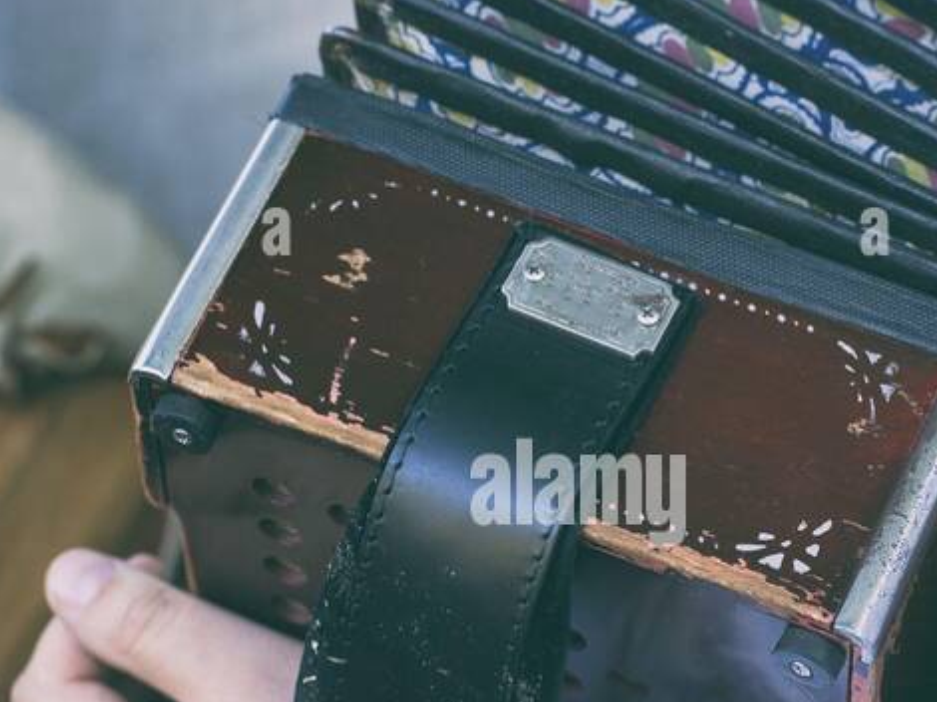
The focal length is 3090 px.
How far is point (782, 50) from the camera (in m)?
0.741
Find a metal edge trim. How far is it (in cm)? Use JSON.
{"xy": [912, 515], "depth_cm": 67.8}
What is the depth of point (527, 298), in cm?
69.8
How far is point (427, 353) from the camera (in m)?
0.699
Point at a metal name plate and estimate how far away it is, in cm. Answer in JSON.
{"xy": [589, 296], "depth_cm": 70.0}
